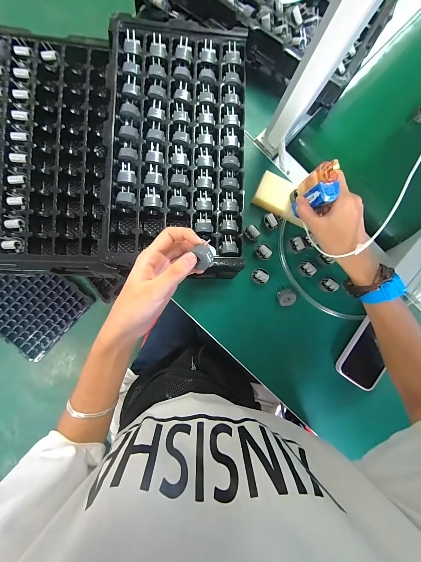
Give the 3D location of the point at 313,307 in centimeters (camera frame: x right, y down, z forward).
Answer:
(17.9, 4.5, 39.0)

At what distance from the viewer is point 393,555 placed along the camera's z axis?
16.7cm

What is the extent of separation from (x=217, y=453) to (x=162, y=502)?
2.82 inches

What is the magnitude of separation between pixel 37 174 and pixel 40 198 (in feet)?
0.109

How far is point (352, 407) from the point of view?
379 millimetres

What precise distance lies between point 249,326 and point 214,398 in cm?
12.5

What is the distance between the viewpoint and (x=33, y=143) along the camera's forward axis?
32.7cm

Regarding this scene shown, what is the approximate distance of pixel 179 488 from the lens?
0.695 feet

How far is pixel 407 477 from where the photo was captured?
232 millimetres

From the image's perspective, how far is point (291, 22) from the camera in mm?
343

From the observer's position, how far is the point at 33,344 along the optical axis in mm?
1030

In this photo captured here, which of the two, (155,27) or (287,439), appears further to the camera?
(155,27)

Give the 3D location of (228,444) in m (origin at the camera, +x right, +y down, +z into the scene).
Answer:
(0.021, 0.187, 0.257)

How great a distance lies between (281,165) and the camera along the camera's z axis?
40.8cm

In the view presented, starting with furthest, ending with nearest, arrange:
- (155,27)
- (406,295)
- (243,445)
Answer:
(406,295) > (155,27) > (243,445)

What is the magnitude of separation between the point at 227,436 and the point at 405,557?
0.160 meters

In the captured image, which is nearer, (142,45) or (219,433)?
(219,433)

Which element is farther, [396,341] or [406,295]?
[406,295]

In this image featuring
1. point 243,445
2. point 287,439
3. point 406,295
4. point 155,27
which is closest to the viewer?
point 243,445

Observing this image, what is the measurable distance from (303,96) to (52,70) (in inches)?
14.84

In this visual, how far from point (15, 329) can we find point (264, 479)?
124.4cm

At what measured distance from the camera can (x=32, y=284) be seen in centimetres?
104.1

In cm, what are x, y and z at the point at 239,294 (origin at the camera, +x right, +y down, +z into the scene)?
(5.0, 2.4, 38.5)
